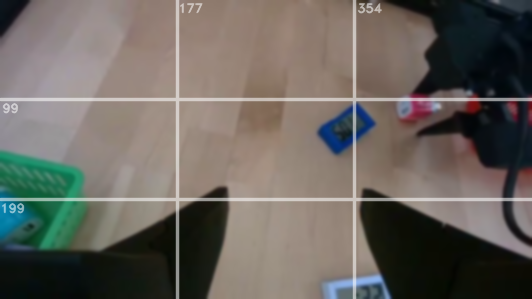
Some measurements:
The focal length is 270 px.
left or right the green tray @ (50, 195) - left
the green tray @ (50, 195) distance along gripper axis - 89 mm
